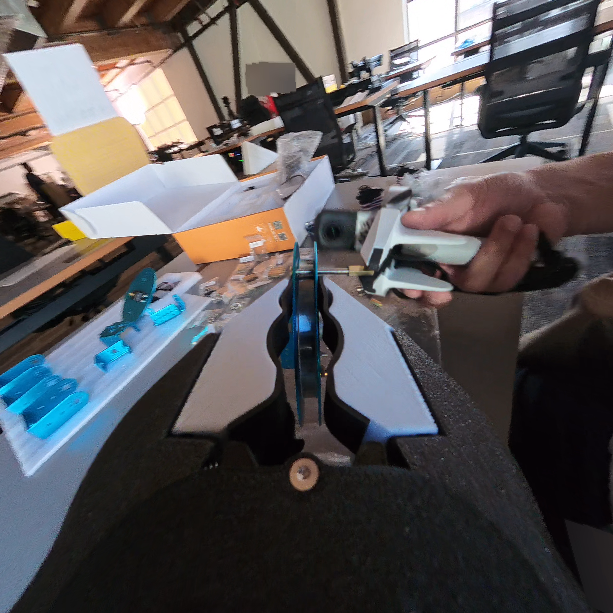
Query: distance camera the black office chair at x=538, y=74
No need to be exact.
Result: 151 centimeters
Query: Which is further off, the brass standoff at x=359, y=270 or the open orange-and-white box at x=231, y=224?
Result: the open orange-and-white box
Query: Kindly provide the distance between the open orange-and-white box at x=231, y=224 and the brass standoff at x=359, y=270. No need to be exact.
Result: 44 centimeters
